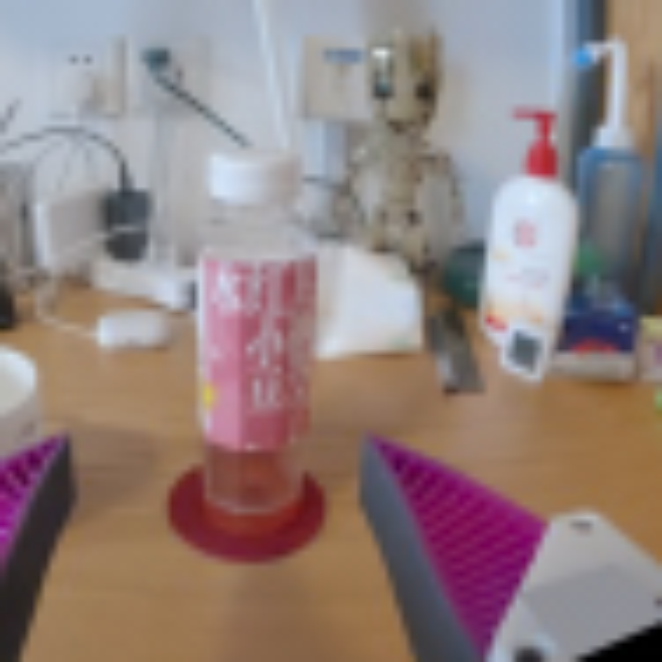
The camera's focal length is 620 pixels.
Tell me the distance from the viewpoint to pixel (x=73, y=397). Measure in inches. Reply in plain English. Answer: I'd say 16.1 inches.
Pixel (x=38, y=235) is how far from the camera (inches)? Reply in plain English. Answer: I'd estimate 20.4 inches.
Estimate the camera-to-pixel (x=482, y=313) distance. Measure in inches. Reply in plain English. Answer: It's about 20.9 inches away.
